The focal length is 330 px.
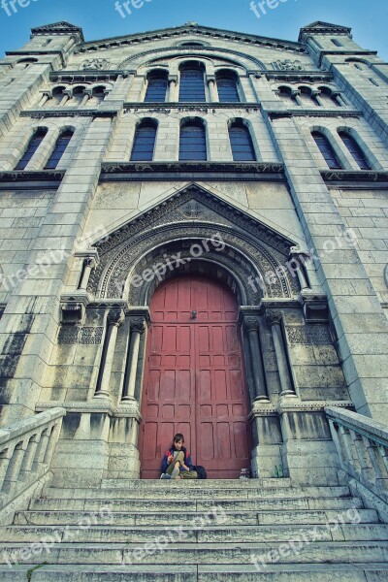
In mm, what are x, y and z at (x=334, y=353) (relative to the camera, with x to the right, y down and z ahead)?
(2998, 1338, 7051)

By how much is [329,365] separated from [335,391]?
559 mm

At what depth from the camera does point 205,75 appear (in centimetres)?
1702

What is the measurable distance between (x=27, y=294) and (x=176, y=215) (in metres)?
4.62

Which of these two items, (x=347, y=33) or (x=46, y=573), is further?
(x=347, y=33)

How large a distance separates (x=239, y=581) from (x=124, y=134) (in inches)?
528

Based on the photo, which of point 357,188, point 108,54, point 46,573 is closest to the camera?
point 46,573

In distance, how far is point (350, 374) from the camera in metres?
6.44

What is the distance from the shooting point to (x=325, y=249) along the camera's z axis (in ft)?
26.9

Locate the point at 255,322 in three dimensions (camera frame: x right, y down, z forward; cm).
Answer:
(147, 75, 786)

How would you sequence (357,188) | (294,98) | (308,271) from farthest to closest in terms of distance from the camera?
(294,98) → (357,188) → (308,271)

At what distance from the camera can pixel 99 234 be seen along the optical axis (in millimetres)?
8945

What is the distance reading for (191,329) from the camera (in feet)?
28.3

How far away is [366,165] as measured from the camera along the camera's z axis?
466 inches

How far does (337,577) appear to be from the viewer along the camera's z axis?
3135 mm

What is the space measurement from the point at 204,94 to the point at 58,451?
16416mm

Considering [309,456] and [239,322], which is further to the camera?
[239,322]

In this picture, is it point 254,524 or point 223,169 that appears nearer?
point 254,524

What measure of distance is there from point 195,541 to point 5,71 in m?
19.7

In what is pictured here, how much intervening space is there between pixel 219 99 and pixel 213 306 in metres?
11.7

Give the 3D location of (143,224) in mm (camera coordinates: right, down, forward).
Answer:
(-1452, -1894, 9398)

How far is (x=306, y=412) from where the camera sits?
630 centimetres

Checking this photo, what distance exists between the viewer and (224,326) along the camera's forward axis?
8656 millimetres
